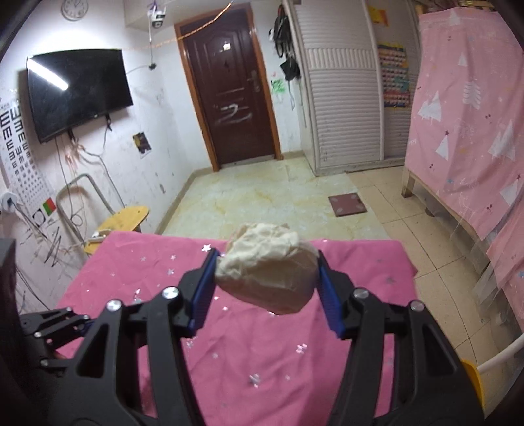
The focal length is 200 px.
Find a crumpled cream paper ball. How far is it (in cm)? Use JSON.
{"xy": [269, 267], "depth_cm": 9.4}
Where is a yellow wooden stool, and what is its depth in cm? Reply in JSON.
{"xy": [121, 221], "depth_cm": 85.7}
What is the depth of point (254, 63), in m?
1.869
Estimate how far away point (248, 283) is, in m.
0.094
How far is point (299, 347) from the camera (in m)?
0.156
